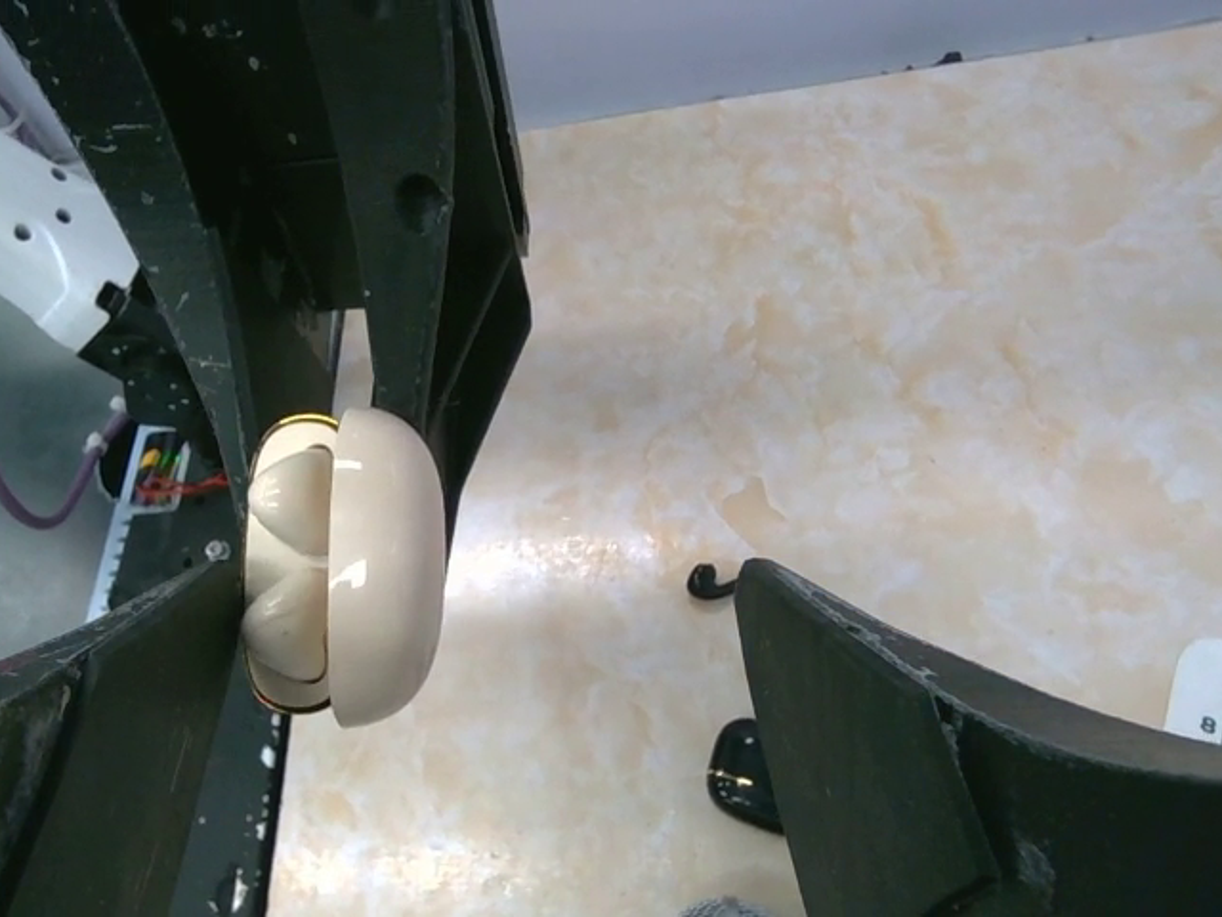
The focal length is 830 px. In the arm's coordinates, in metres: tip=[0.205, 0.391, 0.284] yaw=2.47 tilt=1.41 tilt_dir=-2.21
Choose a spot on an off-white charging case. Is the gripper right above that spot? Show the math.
Off-white charging case: pixel (344, 520)
Where the gripper would land: (591, 810)
Offset right in the image ≈ -0.019 m
Offset up in the image ≈ -0.001 m
Image right, in the arm's axes = (cos(yaw), sin(yaw)) = (cos(2.47), sin(2.47)) = (-0.783, 0.622)
Image up, in the arm's axes = (-sin(yaw), cos(yaw)) = (-0.622, -0.783)
Move = offset right × image right + offset up × image up = -0.019 × (-0.783, 0.622) + (-0.001) × (-0.622, -0.783) = (0.015, -0.011) m
Goal = tip + move = (0.205, 0.391) + (0.015, -0.011) = (0.220, 0.380) m
Distance to move = √(0.015² + (-0.011)²) = 0.019 m
Lined up (within 0.02 m)? 0.019 < 0.02, so yes
